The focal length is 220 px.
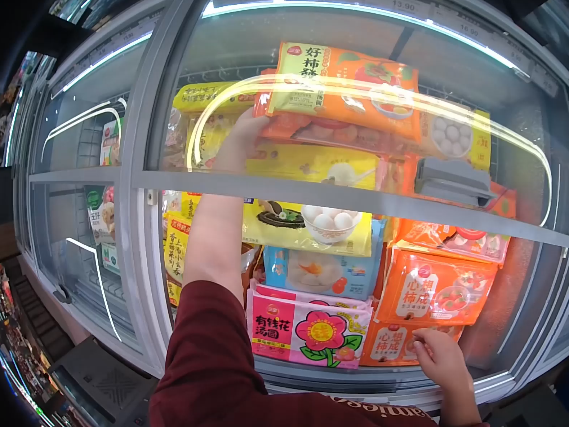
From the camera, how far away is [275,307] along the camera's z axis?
1.440 ft

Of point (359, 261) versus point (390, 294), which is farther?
point (359, 261)

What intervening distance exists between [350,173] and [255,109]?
210 millimetres

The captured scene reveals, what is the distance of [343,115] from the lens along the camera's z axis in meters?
0.334

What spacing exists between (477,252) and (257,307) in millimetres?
460

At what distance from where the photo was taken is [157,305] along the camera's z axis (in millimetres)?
263

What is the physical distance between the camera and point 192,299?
0.681 ft

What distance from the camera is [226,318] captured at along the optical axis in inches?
8.19

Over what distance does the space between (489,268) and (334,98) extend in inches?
17.84

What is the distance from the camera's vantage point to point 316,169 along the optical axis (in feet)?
1.312

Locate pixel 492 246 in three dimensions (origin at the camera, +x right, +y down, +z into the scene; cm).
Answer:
(39.9, 6.1, 28.7)

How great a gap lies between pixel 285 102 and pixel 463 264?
44.8 centimetres

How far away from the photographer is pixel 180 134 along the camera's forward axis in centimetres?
51.6

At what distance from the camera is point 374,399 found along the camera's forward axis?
0.218 metres

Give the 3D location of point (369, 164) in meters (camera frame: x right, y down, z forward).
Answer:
(0.153, -0.091, 0.379)

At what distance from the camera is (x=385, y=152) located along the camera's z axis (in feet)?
1.254

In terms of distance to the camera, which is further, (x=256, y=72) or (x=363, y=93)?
(x=256, y=72)

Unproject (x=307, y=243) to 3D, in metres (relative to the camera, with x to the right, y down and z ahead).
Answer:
(0.043, 0.055, 0.407)

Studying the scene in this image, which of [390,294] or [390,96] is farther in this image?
[390,294]

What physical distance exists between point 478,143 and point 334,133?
0.318 metres

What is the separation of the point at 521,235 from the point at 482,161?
0.881 ft
